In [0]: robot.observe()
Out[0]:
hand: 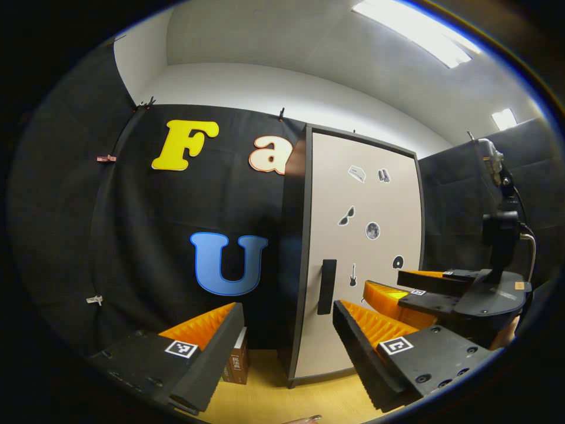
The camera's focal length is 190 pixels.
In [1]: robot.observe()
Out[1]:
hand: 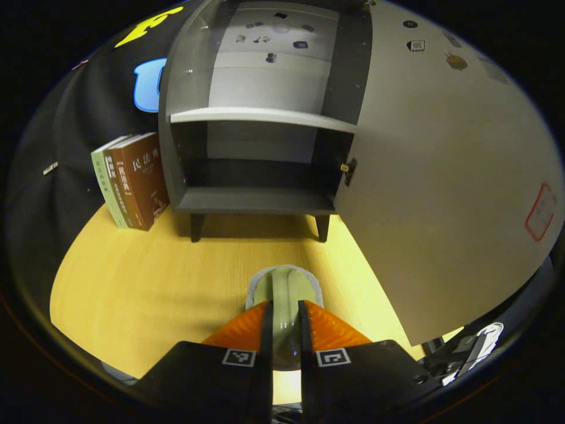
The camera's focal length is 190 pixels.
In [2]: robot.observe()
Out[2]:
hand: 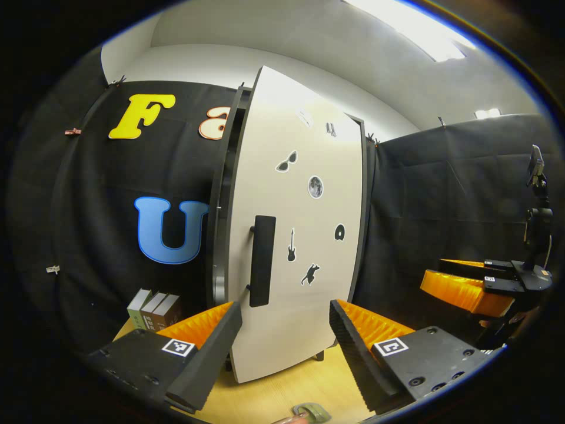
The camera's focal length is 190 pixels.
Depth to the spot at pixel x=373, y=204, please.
45.6 inches
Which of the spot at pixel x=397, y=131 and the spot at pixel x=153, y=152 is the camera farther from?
the spot at pixel x=397, y=131
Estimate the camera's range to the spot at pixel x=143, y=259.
24.6 inches
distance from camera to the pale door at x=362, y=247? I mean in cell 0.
16.0 inches
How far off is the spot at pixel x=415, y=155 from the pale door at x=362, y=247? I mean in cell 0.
15.4 inches
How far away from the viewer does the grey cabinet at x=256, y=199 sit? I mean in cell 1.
15.8 inches
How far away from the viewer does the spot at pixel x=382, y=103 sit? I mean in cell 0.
59.5 inches
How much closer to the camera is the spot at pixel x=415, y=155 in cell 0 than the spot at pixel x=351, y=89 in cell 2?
38.8 inches
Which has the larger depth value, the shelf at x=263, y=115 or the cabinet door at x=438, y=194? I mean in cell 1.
the shelf
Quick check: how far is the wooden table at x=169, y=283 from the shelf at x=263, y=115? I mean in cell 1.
16.1 inches
